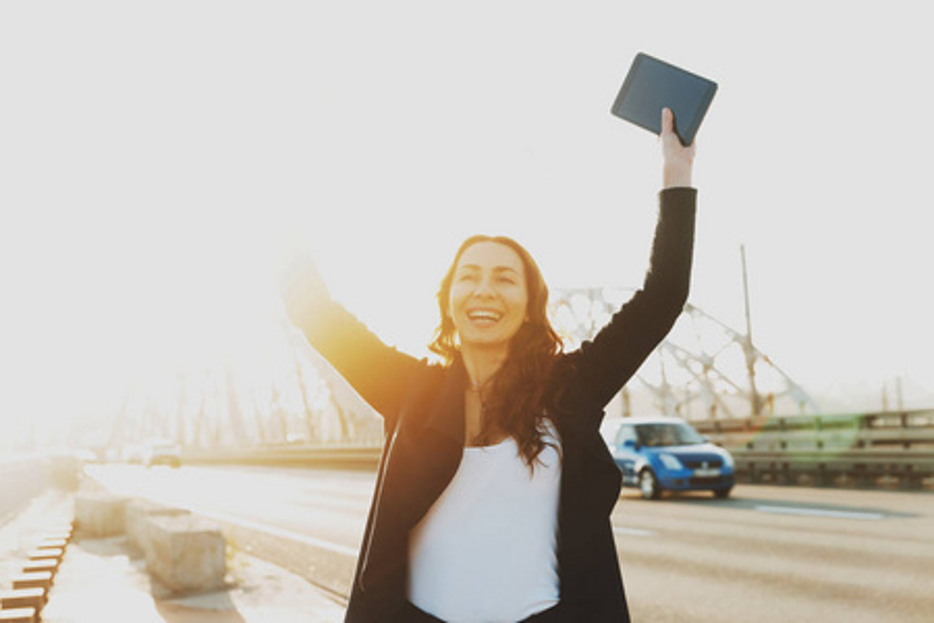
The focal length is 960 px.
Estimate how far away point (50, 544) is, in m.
8.85
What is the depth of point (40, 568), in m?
7.44
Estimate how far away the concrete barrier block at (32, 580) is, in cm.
654.7
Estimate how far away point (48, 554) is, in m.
8.11
